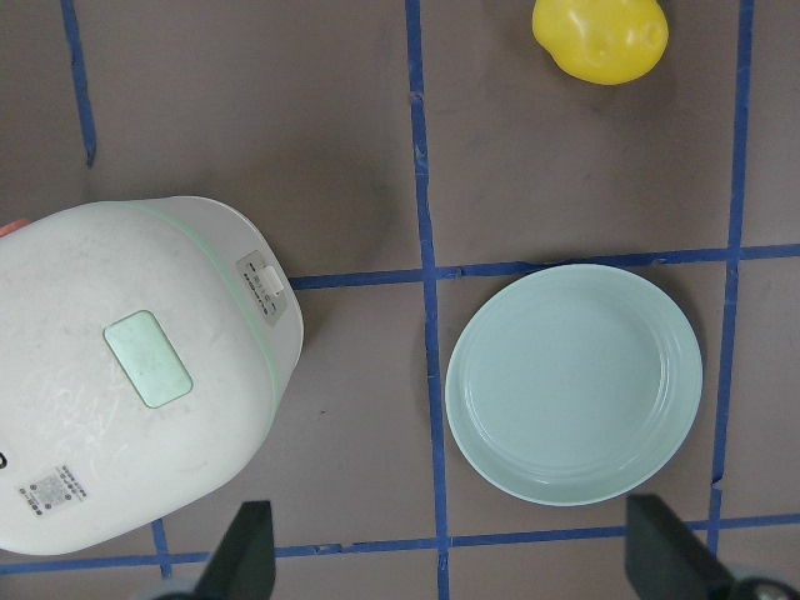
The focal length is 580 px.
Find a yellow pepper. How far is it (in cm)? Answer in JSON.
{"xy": [600, 39], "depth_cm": 37.7}
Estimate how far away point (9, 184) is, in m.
0.44
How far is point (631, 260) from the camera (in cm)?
45.7
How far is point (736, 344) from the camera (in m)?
0.47
